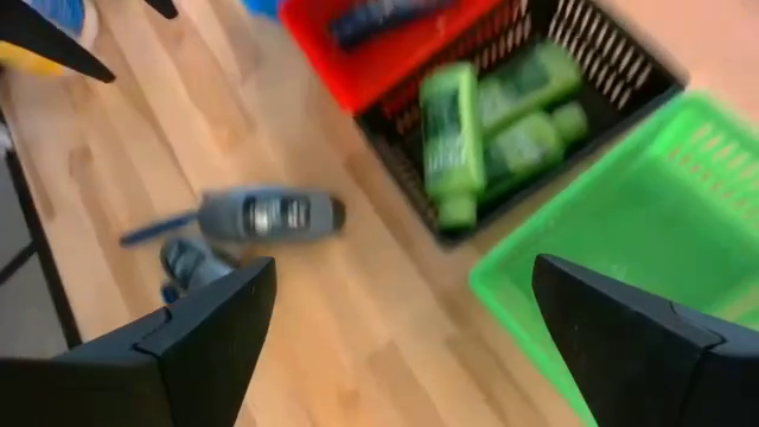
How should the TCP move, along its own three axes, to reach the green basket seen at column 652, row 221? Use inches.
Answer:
Right by 6.3 inches, down by 1.3 inches, forward by 4.9 inches.
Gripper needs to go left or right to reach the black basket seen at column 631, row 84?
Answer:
Right.
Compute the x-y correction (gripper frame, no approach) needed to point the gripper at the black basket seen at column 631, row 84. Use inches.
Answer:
Right by 5.5 inches, up by 1.8 inches.
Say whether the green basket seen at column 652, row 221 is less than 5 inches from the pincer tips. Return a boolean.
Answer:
False
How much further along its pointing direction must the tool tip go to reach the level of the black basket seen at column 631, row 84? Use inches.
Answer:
5.6 inches.
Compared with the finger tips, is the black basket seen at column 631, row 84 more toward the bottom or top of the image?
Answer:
Top.
